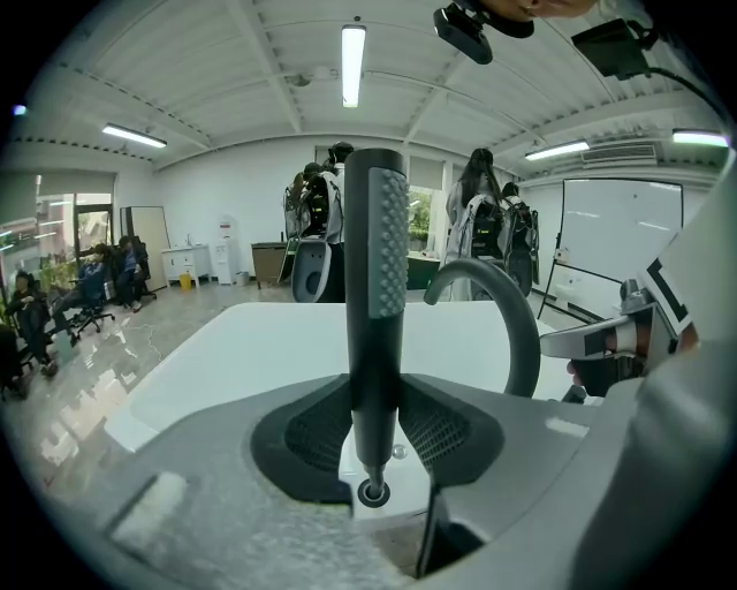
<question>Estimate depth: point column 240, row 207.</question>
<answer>254.1cm or so.</answer>
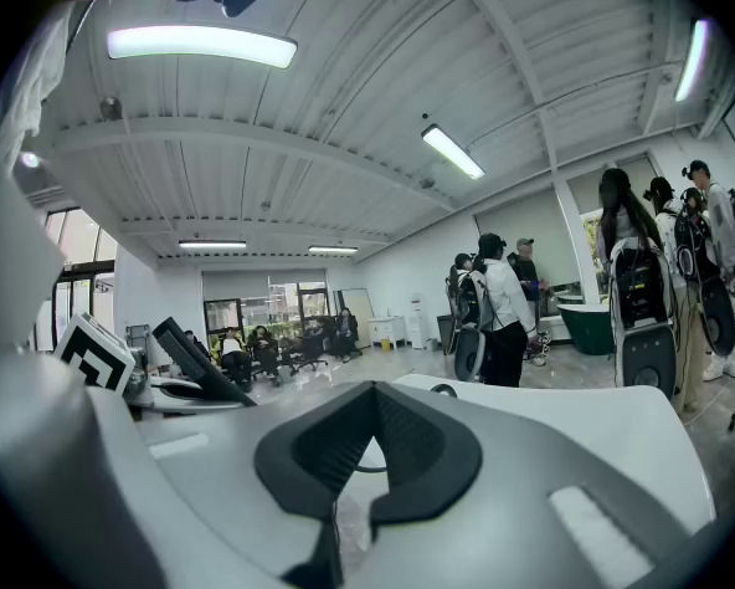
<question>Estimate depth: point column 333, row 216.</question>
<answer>328.6cm or so.</answer>
